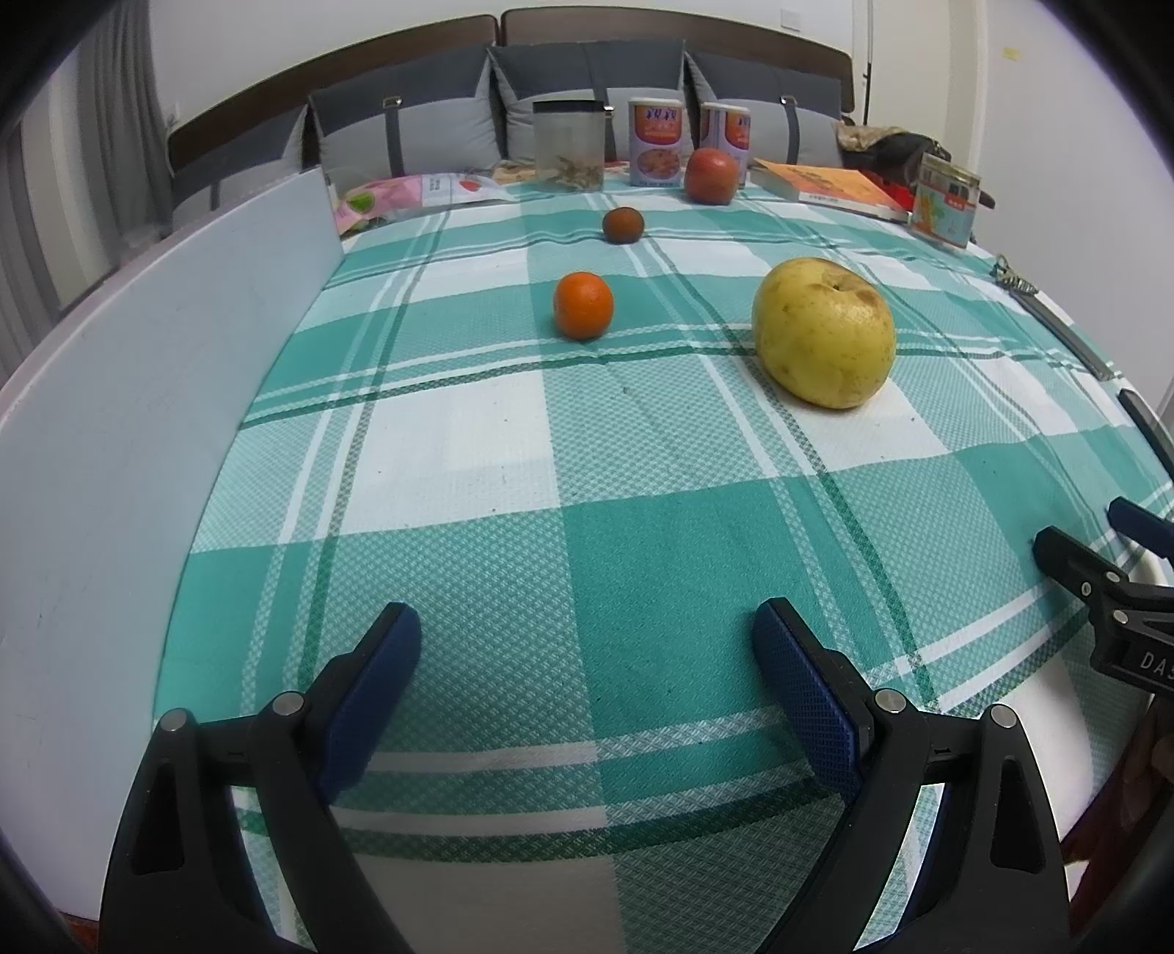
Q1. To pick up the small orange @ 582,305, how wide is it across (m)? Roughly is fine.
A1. approximately 0.03 m

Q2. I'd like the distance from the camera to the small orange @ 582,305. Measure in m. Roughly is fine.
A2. approximately 0.19 m

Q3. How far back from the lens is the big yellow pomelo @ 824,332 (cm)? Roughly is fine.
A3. approximately 14 cm

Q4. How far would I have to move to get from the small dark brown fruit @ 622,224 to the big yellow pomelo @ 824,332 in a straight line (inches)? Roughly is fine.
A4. approximately 8 in

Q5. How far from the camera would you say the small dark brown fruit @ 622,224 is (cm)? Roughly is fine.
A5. approximately 29 cm

